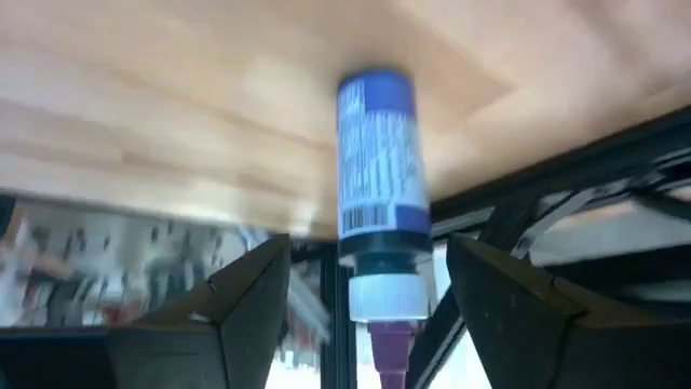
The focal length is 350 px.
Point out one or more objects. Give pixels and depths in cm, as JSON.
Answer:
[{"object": "black frame rail", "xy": [561, 184], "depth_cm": 21.7}, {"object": "blue-labelled bottle", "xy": [377, 152], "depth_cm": 13.4}]

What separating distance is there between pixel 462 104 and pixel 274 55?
8.9 centimetres

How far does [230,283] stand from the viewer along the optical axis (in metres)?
0.07

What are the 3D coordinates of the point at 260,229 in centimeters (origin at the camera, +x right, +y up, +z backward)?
(-8.4, -3.6, -35.5)

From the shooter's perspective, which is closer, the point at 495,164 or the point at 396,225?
the point at 396,225

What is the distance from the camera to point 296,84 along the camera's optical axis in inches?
5.93

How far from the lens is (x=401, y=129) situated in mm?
139

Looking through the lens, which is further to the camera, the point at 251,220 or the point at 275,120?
the point at 251,220

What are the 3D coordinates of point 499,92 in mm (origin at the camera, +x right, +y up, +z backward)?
(70, 46, -158)

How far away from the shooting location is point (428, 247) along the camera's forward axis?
13.1 centimetres

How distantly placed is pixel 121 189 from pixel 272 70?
0.18m

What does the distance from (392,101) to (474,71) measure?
3.8cm

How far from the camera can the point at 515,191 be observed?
24.0 cm

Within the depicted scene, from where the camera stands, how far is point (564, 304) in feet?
0.21

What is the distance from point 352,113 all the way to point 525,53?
71 mm

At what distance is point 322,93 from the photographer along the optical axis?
0.16 m

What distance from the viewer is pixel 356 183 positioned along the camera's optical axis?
0.13 m

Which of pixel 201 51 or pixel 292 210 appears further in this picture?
pixel 292 210
